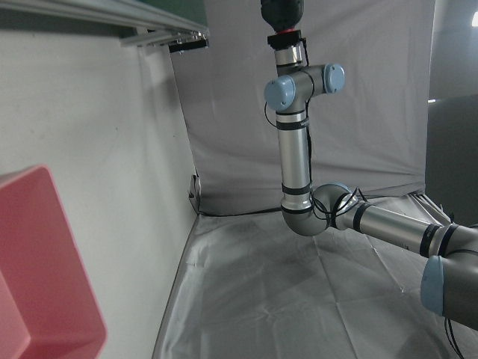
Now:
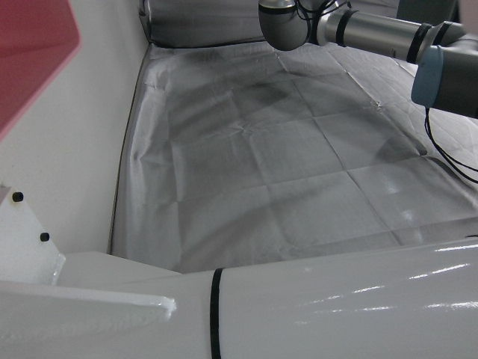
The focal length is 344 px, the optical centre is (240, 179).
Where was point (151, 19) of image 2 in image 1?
[200, 193]
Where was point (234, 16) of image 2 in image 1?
[271, 189]
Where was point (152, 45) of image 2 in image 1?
[200, 216]
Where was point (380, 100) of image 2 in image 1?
[404, 285]
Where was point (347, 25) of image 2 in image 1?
[362, 216]
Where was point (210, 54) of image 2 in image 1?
[248, 224]
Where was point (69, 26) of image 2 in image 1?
[103, 327]
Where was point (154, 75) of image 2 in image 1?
[196, 252]
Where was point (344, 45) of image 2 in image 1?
[361, 232]
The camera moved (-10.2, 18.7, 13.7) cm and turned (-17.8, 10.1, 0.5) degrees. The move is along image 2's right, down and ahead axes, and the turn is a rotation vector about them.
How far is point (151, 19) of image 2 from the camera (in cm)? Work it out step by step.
In image 1: (200, 193)
Lens distortion: small
With the camera's turn undone = (200, 193) rotated by (17.8, -10.1, -0.5) degrees = (133, 83)
Shift in y = 83 − 19 = 64 px
Pixels from centre = 83 − 179 = -96 px
Depth = (focal length × move down − pixels from centre × move ahead) ÷ shift = (344 × 18.7 − (-96) × 13.7) ÷ 64 = (6432.8 − (-1315.2)) ÷ 64 = 7748 ÷ 64 = 121.1 cm
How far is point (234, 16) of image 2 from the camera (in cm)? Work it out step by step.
In image 1: (271, 189)
Lens distortion: small
With the camera's turn undone = (271, 189) rotated by (17.8, -10.1, -0.5) degrees = (209, 79)
Shift in y = 79 − 16 = 63 px
Pixels from centre = 79 − 179 = -100 px
Depth = (focal length × move down − pixels from centre × move ahead) ÷ shift = (344 × 18.7 − (-100) × 13.7) ÷ 63 = (6432.8 − (-1370)) ÷ 63 = 7802.8 ÷ 63 = 123.9 cm
